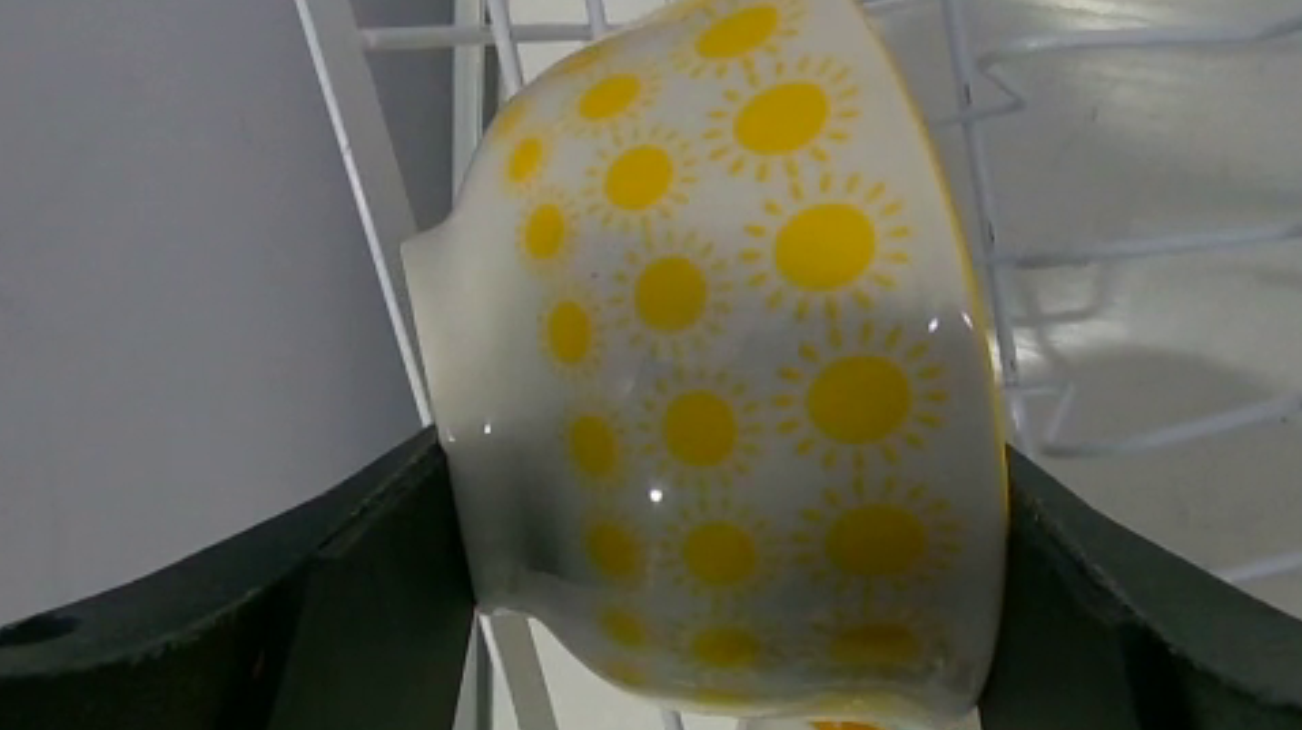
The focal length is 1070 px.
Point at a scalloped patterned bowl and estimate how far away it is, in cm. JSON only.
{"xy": [695, 287], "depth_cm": 10.2}
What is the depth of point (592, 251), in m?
0.11
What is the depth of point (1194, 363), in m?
0.24
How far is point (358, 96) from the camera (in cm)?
16.7
